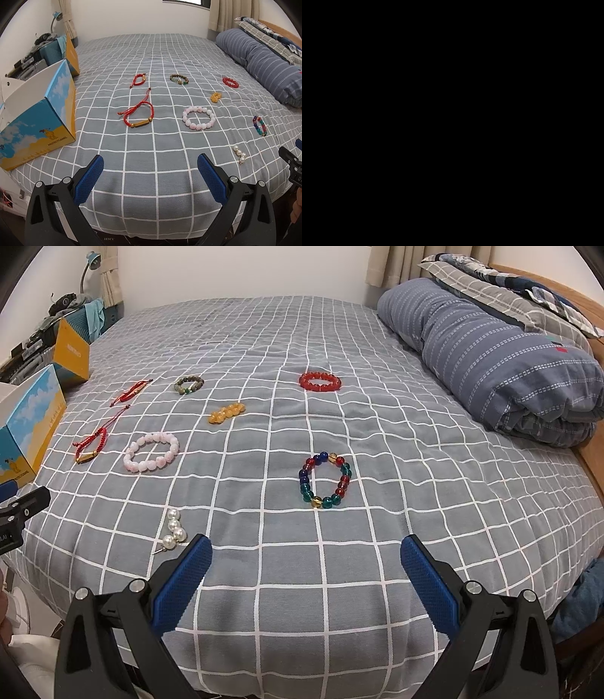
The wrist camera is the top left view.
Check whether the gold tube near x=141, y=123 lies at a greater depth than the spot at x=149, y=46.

No

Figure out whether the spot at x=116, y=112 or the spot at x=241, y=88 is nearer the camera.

The spot at x=116, y=112, I think.

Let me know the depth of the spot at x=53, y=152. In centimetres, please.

The spot at x=53, y=152 sits about 18.1cm away.

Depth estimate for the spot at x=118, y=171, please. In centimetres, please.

The spot at x=118, y=171 sits about 16.6cm away.

